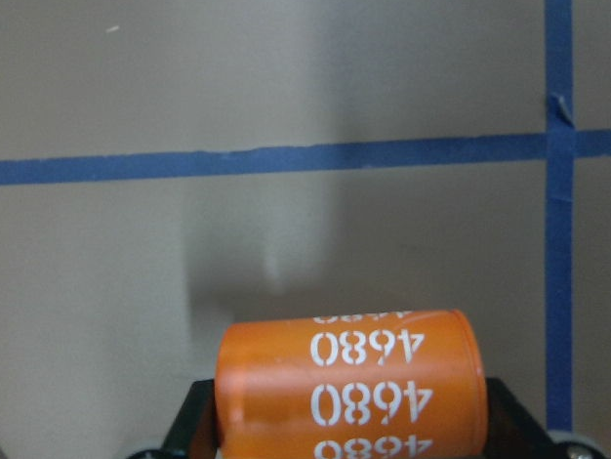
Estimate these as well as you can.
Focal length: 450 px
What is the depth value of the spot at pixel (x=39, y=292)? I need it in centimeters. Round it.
18 cm
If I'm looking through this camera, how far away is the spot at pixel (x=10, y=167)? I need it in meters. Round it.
0.18 m
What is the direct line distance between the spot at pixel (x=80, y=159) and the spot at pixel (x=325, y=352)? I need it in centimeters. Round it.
12 cm
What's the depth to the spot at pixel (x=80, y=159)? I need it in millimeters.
179 mm
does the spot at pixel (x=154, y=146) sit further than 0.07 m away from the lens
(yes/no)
yes
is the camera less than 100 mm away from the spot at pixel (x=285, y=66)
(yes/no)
no
